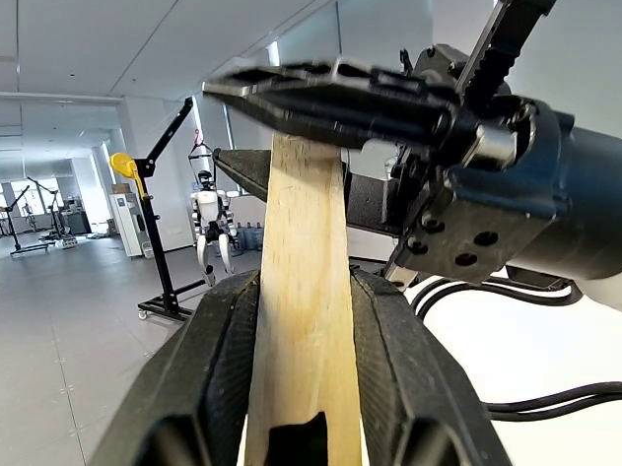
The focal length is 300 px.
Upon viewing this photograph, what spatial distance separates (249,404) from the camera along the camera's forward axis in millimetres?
73

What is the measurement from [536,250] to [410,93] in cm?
7.2

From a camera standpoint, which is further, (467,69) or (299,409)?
(467,69)

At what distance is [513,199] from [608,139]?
0.059 meters

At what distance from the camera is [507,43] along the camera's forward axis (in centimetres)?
9.8

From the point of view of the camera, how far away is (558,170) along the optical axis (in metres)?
0.100

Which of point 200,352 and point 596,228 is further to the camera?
point 596,228

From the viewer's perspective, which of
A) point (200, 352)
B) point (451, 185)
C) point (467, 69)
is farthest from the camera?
point (467, 69)

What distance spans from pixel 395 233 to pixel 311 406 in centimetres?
8.9

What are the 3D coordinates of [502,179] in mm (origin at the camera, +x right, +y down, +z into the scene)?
(58, -16, 93)

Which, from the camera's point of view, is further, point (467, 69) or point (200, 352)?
point (467, 69)

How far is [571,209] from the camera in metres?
0.102

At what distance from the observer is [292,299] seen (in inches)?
3.41

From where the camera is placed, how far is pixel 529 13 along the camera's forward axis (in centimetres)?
9.0

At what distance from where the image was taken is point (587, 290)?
12.6 cm

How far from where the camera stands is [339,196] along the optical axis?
0.104 metres

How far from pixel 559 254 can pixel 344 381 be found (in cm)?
9.5

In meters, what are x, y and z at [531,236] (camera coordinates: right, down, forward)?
(0.071, 0.001, 0.096)

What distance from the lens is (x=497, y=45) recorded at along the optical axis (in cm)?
10.0

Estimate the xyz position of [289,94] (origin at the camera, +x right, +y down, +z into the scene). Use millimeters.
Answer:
(-7, -43, 97)

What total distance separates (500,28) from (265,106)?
0.252ft

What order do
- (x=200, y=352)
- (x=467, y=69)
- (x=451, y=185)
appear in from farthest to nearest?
(x=467, y=69) > (x=451, y=185) > (x=200, y=352)

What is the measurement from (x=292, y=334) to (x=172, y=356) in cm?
3.2
